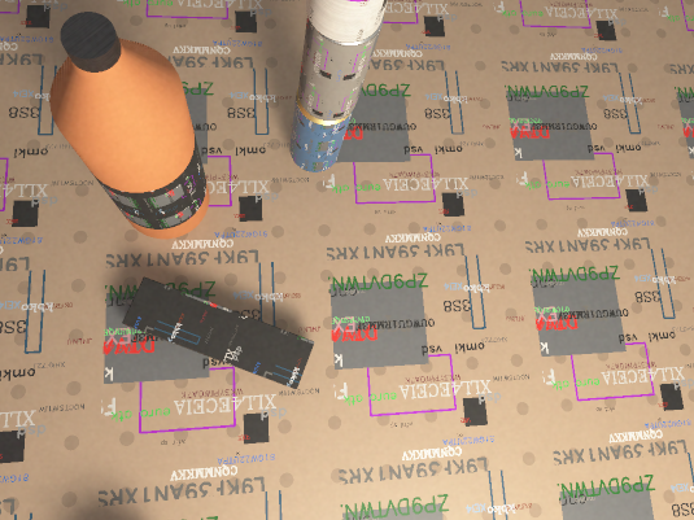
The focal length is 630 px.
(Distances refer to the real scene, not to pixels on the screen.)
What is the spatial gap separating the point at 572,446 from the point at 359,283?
277 millimetres

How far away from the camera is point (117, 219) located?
0.648 m

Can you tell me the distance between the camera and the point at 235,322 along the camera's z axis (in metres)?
0.606

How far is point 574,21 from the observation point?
770 mm

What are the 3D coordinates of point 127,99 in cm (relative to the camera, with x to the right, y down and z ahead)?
(-13.7, -10.1, 39.5)

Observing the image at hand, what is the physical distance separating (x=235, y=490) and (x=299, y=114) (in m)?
0.356

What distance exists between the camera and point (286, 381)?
1.973 ft

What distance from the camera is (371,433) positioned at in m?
0.638

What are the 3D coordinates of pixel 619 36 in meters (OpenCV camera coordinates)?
(0.340, -0.278, 0.774)

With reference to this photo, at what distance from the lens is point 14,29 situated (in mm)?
674

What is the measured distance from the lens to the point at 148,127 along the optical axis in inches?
16.43

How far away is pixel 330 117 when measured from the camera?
0.544m

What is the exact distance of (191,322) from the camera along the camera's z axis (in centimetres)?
60.1

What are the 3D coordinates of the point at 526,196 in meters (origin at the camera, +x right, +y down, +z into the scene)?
(0.203, -0.072, 0.713)
